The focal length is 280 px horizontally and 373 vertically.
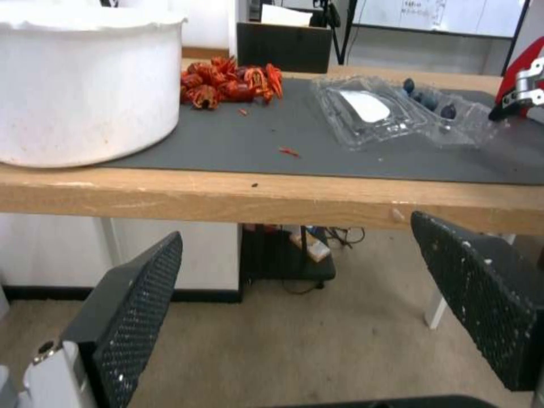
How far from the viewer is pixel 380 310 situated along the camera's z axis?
1.209 m

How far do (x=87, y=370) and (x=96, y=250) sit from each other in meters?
1.203

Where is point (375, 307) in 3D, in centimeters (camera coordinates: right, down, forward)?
(45.8, 33.2, 121.8)

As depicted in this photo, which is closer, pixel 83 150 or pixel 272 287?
pixel 83 150

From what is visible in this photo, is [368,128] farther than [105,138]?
Yes

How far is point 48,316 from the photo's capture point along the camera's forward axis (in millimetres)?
1116

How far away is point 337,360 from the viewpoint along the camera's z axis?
1025mm

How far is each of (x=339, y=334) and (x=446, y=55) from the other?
2.846m

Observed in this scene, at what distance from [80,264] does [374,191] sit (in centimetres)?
122.8

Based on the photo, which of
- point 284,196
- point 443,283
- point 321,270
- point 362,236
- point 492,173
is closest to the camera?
point 443,283

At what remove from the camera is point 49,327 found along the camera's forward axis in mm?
1083

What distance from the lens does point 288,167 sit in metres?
0.274

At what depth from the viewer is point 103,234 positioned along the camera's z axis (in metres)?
0.938

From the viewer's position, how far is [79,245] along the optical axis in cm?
107.3

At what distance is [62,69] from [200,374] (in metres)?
0.916

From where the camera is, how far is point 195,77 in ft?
1.421

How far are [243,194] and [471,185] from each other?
0.223 meters

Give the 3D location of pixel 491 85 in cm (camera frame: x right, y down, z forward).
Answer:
(57.8, -24.0, 72.2)

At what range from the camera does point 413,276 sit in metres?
1.377

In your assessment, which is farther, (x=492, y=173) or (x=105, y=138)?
(x=492, y=173)

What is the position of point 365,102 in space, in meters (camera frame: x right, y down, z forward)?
(0.124, -0.103, 0.366)

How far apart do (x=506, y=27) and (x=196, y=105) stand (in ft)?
11.233

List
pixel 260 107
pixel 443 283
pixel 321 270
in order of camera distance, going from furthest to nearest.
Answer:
pixel 321 270
pixel 260 107
pixel 443 283
